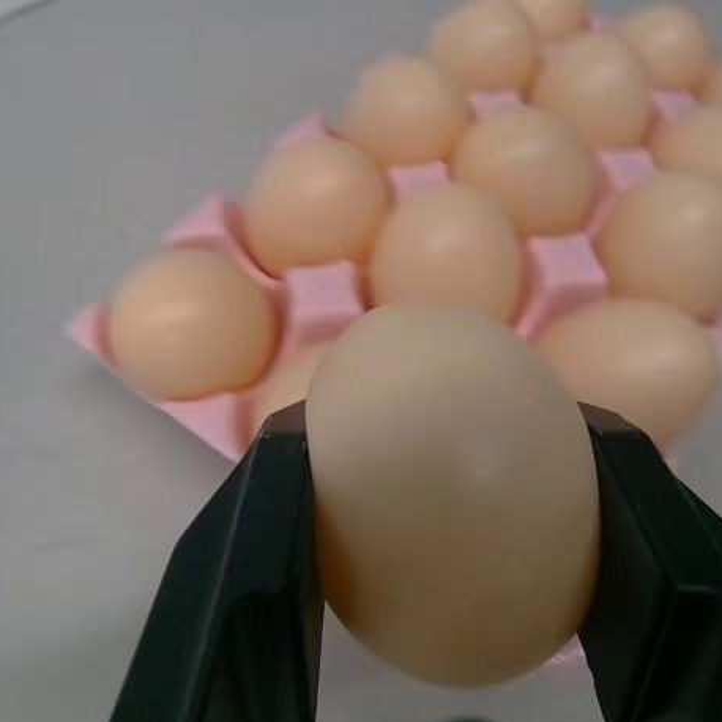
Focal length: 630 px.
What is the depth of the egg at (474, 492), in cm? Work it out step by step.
True span ≈ 3.3 cm
Opposite edges: (317, 505), (596, 483)
Apparent span = √((596 − 317)² + (505 − 483)²) = 280 px
Depth = focal length × true span / apparent span = 630 × 3.3 / 280 = 7.4 cm
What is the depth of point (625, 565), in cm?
6.8
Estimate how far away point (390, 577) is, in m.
0.071
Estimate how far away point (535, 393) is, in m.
0.075
